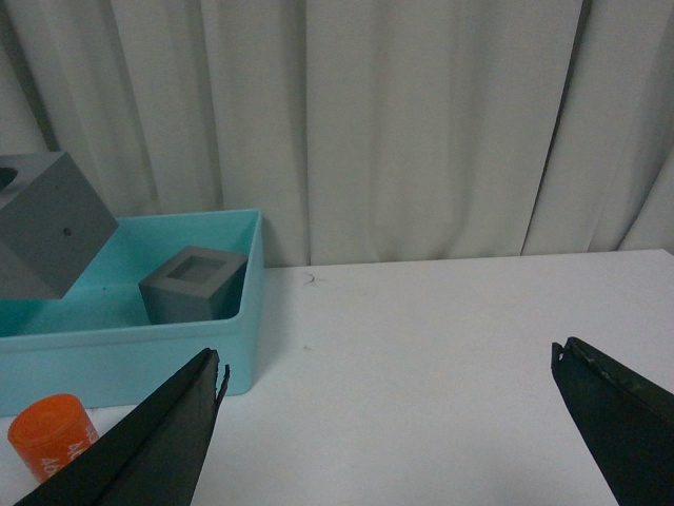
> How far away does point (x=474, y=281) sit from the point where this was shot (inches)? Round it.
~23 in
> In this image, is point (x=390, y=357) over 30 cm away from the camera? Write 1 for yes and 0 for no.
1
